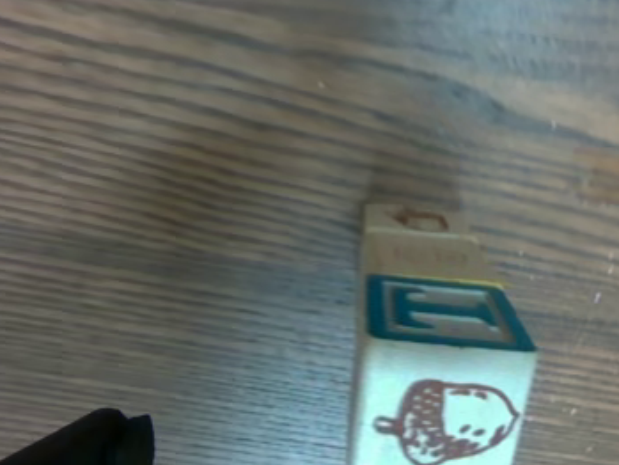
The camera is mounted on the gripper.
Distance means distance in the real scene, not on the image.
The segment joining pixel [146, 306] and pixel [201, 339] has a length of 2.0 cm.
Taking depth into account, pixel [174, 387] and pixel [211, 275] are 4.3 cm apart.
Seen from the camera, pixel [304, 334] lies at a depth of 19.4 cm.
